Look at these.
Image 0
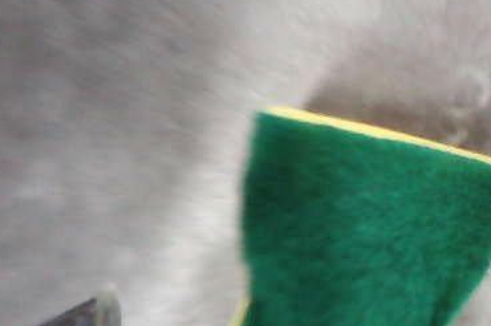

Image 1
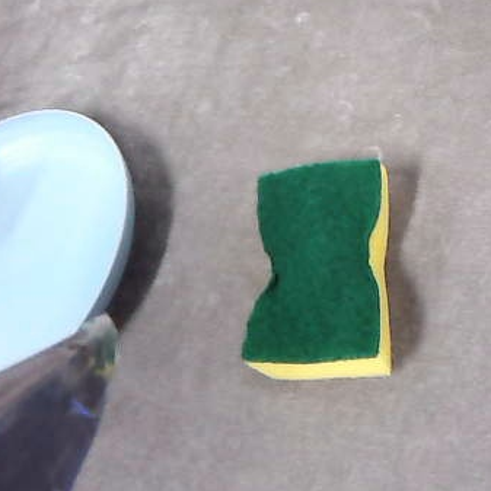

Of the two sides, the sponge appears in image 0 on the right.
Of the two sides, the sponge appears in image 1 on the right.
